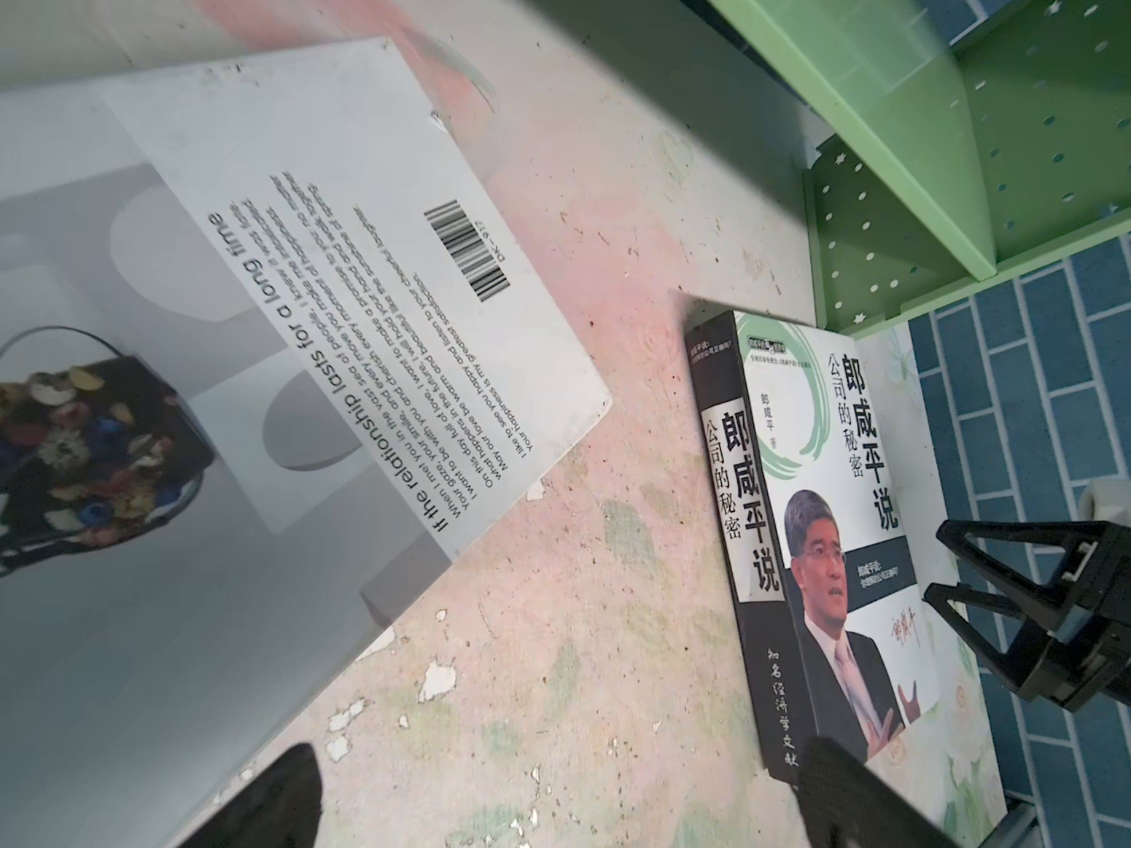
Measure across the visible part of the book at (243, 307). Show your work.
Physical span ≈ 20.7 cm
Opposite edges: (243, 57), (243, 764)
Apparent span = 764 - 57 = 707 px
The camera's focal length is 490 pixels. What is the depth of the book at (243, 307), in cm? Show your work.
Distance = focal length × physical span / apparent span = 490 × 20.7 / 707 = 14.3 cm
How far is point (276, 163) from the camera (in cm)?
16.5
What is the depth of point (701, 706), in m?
0.29
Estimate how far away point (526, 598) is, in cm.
23.8
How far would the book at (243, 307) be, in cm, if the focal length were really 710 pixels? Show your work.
Distance = focal length × physical span / apparent span = 710 × 20.7 / 707 = 20.8 cm
